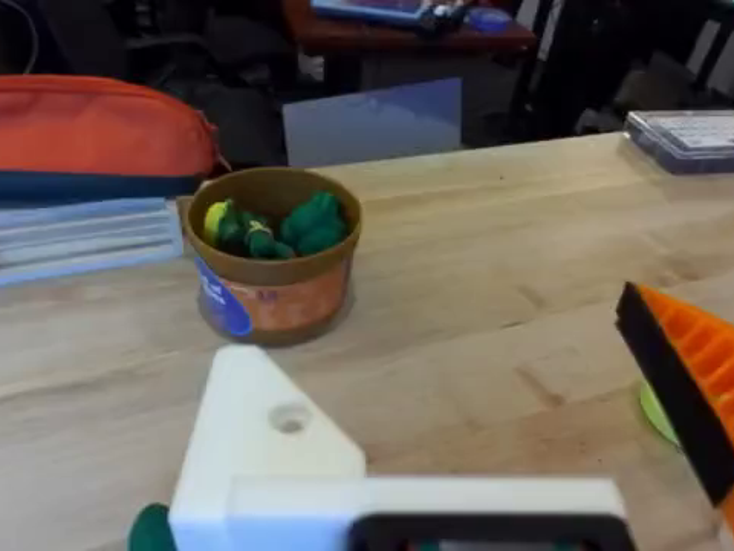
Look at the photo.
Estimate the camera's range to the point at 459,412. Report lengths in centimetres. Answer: 42.5
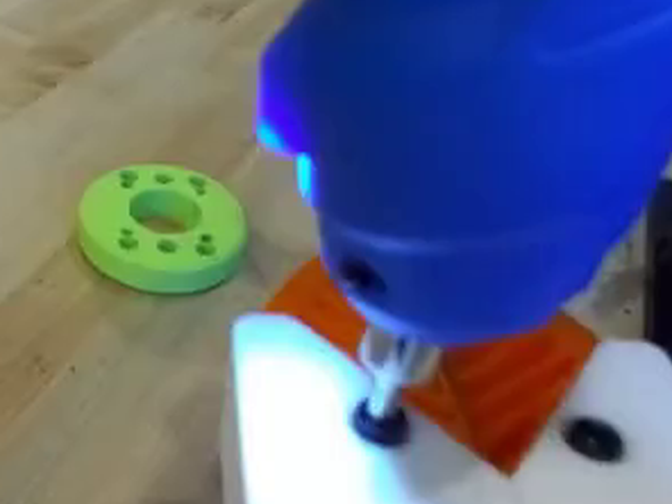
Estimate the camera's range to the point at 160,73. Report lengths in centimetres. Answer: 57.4
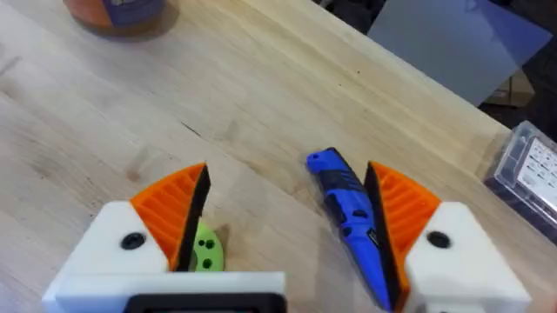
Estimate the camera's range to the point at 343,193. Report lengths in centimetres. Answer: 36.8
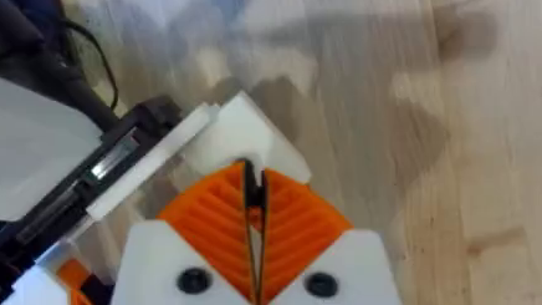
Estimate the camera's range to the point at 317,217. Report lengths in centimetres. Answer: 16.7
